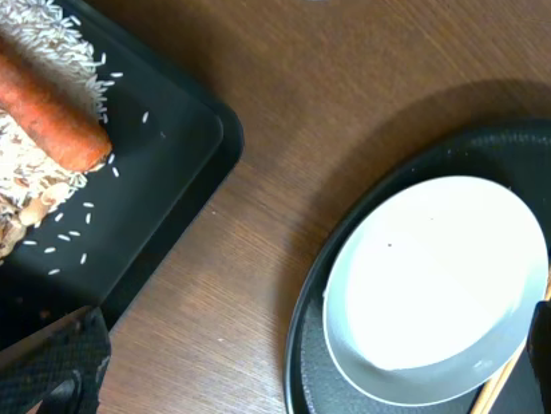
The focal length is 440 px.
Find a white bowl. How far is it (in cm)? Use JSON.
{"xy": [437, 280], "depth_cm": 34.3}
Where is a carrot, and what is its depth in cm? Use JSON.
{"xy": [67, 133], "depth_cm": 22.7}
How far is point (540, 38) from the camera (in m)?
0.33
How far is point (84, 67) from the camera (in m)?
0.25
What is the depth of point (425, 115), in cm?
31.6
